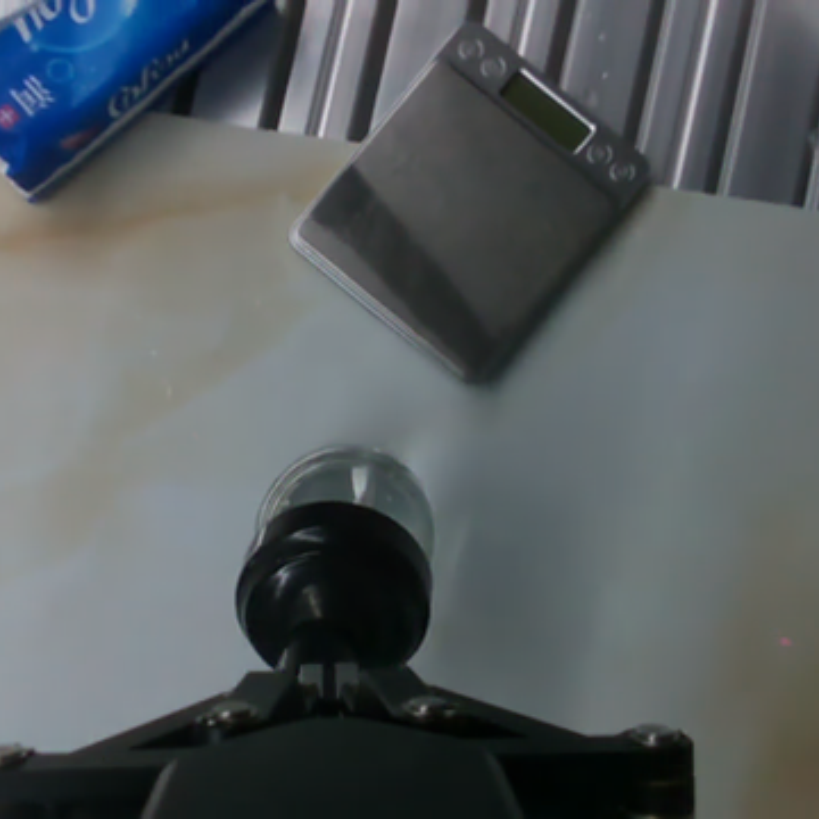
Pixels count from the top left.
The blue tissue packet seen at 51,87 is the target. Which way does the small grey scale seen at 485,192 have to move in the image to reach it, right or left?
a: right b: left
b: left

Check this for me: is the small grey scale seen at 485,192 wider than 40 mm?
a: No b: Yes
b: Yes

